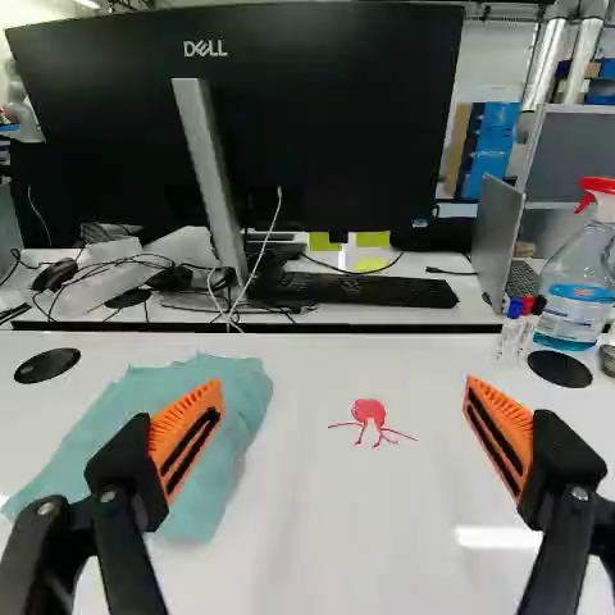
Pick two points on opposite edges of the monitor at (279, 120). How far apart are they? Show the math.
True span ~ 68.6 cm
Opposite edges: (40, 120), (446, 120)
Span in the image = 446 - 40 = 406 px
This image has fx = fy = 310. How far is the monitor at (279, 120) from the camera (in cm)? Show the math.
Depth = focal length * true span / span in the image = 310 * 68.6 / 406 = 52.4 cm
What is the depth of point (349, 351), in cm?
52.2
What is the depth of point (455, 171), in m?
5.196
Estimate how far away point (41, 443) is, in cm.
36.8
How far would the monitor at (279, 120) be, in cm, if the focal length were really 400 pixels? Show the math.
Depth = focal length * true span / span in the image = 400 * 68.6 / 406 = 67.6 cm
